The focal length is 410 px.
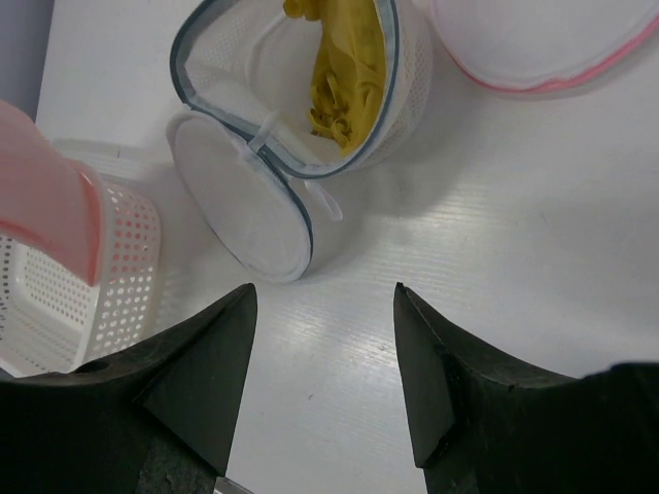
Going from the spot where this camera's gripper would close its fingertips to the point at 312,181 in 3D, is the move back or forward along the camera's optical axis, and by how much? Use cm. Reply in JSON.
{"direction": "forward", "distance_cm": 11.6}

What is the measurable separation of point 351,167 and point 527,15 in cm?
16.8

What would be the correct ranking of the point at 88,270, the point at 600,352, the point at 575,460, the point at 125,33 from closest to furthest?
the point at 575,460, the point at 600,352, the point at 88,270, the point at 125,33

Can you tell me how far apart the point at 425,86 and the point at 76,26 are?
554 mm

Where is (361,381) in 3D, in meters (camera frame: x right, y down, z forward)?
(0.020, 0.113, 0.335)

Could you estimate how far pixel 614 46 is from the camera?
9.91 inches

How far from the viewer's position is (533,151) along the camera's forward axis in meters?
0.284

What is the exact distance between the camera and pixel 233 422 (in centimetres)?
11.8

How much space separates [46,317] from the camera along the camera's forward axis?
554 mm

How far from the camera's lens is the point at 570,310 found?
26.7 cm

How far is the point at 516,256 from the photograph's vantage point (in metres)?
0.285

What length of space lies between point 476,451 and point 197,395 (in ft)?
0.196

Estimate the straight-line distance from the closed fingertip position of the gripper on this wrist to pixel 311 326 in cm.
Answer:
21.9

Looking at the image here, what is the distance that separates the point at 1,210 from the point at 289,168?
0.232 meters

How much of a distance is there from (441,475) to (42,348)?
0.559 m

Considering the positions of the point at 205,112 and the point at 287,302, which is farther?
the point at 287,302

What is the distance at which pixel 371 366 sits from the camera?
33.2 centimetres

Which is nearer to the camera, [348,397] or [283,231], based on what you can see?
[283,231]

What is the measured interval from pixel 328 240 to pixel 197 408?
27.3 cm

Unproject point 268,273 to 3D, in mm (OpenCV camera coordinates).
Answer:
(-65, 26, 377)

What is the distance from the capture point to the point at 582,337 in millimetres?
264

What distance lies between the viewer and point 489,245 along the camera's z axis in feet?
0.965

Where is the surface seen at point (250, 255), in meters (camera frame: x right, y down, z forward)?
(-0.083, 0.010, 0.387)

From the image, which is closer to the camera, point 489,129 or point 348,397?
point 489,129

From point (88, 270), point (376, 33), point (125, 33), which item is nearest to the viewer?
point (376, 33)

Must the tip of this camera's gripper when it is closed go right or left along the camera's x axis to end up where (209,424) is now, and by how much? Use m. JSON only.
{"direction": "left", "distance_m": 0.026}

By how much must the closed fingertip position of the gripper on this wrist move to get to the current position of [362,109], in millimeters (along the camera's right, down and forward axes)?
(23, -113, 133)
